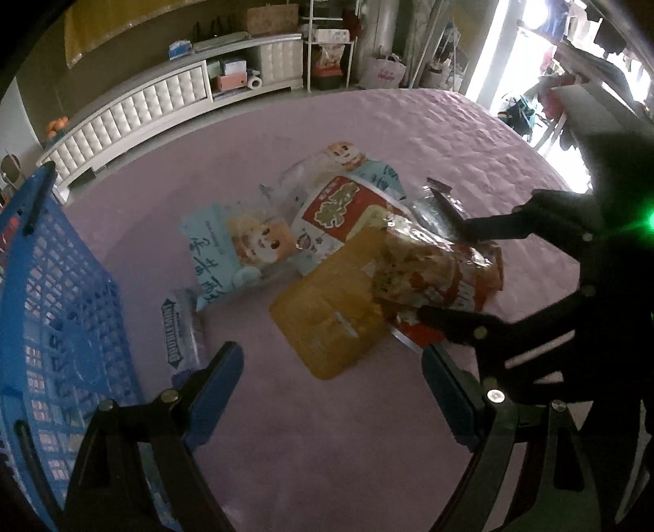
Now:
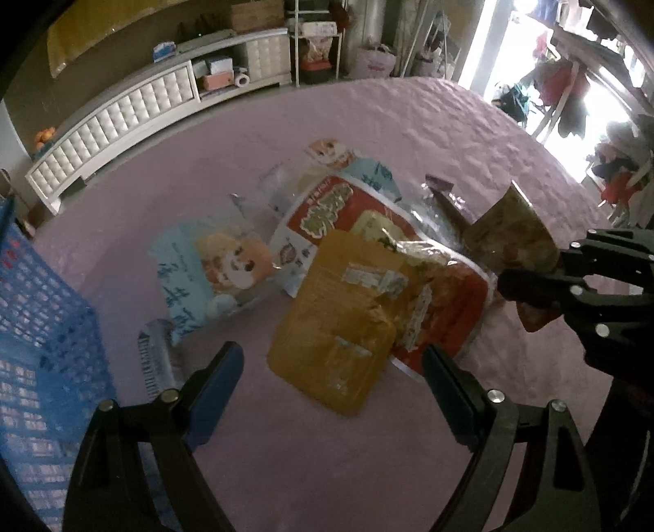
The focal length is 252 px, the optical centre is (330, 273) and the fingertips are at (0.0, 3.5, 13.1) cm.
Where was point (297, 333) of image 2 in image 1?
[303, 312]
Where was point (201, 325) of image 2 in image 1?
[227, 291]
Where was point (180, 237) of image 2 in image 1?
[212, 217]
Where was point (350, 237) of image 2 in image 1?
[356, 229]
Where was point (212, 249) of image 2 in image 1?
[241, 229]
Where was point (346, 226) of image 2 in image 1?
[353, 219]
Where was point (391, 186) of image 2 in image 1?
[397, 186]
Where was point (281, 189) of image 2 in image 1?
[301, 183]
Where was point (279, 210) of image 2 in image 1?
[299, 200]
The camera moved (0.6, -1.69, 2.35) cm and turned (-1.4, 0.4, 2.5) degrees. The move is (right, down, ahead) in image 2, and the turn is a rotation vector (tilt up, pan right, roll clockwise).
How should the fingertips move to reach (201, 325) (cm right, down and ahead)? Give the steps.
Same point in image 1: (227, 291)
Lens distortion: too large to triangulate
Depth ≈ 11.8 cm
Right of the camera ≈ -6.8 cm
Down from the camera ≈ 2.7 cm
From the fingertips = (right, down, depth) − fingertips = (-6.8, 2.7, 11.8) − (0.0, 3.5, 13.1) = (-6.8, -0.8, -1.3) cm
Between the fingers? no
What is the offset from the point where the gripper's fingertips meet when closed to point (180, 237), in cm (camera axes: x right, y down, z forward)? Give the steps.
Same point in image 1: (212, 217)
Lens distortion: too large to triangulate
Depth ≈ 13.4 cm
Right of the camera ≈ -9.3 cm
Down from the camera ≈ -2.2 cm
From the fingertips = (right, down, depth) − fingertips = (-9.3, -2.2, 13.4) − (0.0, 3.5, 13.1) = (-9.3, -5.7, 0.3) cm
Between the fingers? no
